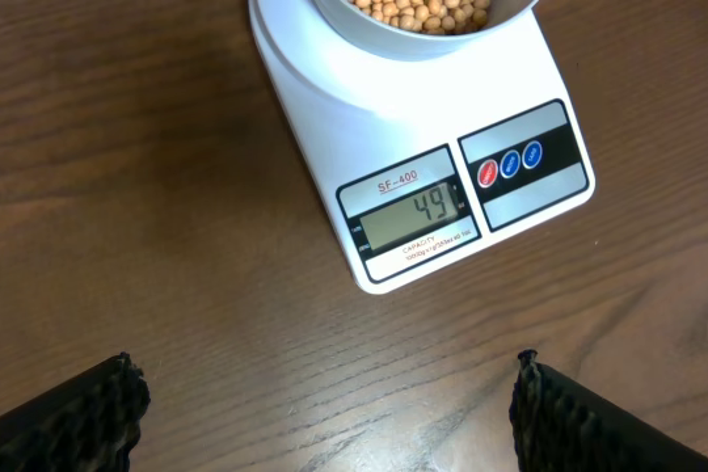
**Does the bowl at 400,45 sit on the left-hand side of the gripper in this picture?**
No.

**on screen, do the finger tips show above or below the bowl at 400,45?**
The finger tips appear below the bowl at 400,45 in the photo.

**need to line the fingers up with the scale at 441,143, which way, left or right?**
Hmm, right.

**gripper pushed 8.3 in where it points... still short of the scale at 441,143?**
No.

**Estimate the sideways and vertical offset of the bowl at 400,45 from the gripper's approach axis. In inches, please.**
It's 1.1 in right and 2.6 in up.

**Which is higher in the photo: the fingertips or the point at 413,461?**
The fingertips are higher in the photo.

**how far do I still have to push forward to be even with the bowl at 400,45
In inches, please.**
Around 4.7 in forward.

